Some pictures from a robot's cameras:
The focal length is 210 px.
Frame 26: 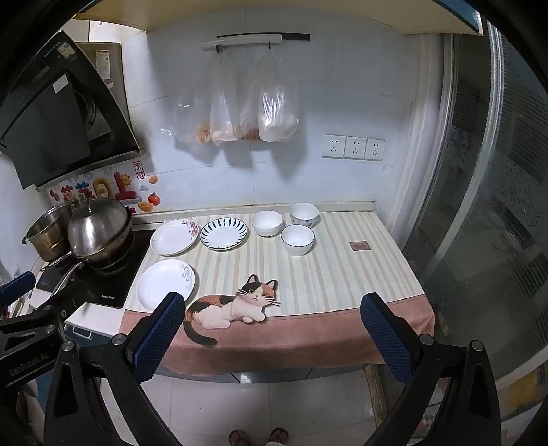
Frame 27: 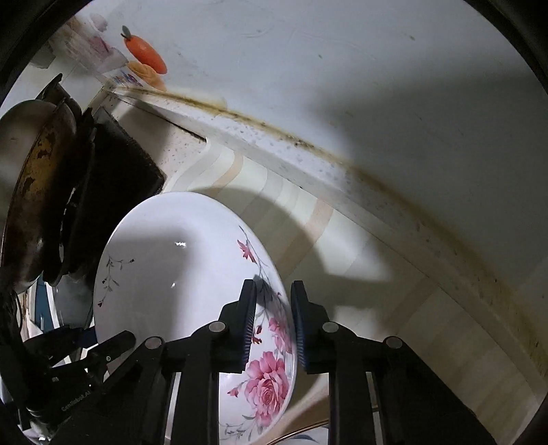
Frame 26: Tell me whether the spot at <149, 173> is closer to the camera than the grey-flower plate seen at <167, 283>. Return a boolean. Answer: false
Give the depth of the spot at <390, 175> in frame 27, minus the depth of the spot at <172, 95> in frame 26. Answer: -44.7 cm
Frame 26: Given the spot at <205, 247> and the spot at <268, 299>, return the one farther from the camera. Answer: the spot at <205, 247>
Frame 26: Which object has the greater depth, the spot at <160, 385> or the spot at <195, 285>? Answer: the spot at <160, 385>
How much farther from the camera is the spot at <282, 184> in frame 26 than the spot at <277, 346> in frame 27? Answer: 69.8 cm
